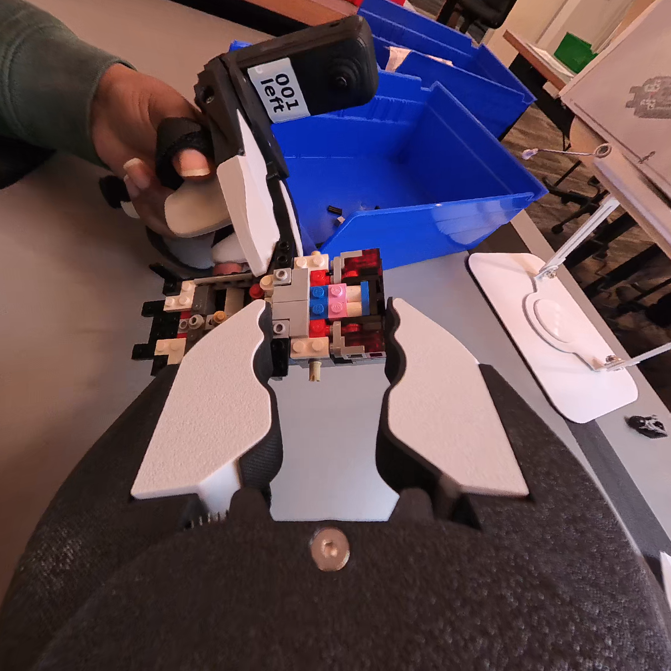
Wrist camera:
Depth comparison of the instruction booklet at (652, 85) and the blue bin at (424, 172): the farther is the blue bin.
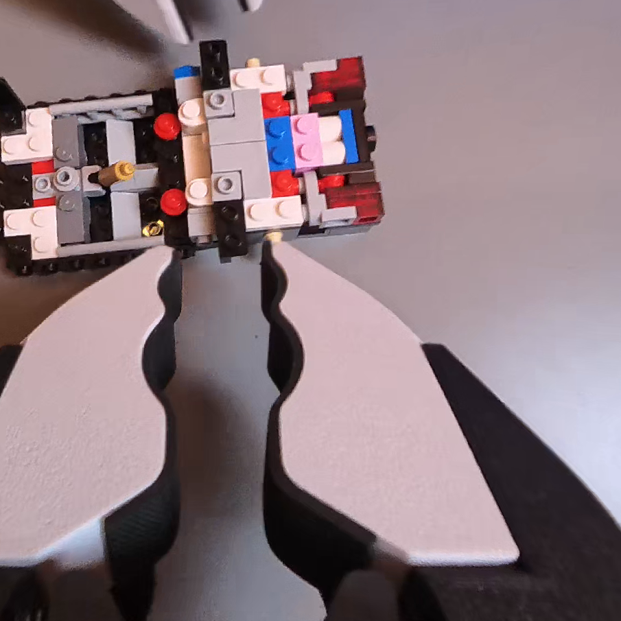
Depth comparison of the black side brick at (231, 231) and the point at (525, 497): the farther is the black side brick at (231, 231).
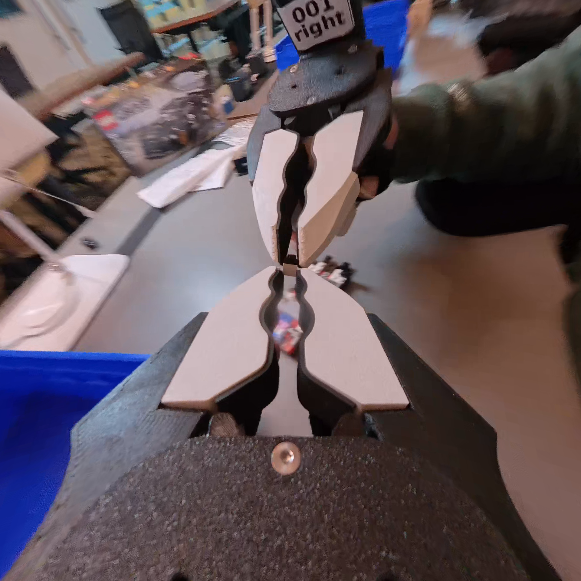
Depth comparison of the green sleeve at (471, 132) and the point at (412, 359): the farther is the green sleeve at (471, 132).
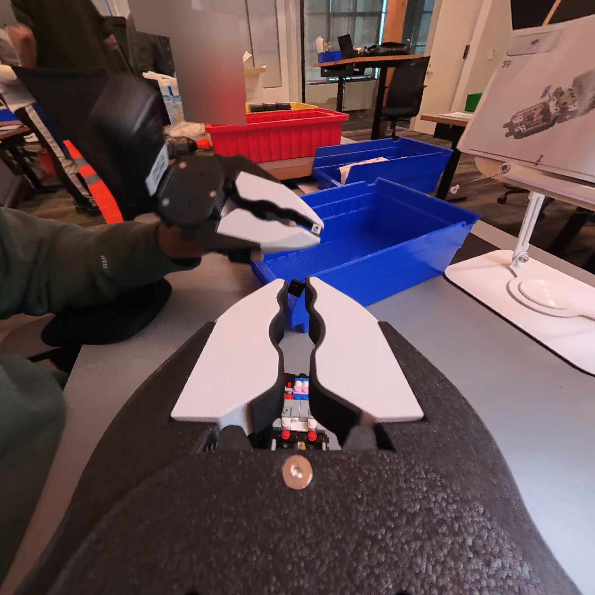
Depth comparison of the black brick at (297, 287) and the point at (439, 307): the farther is the point at (439, 307).
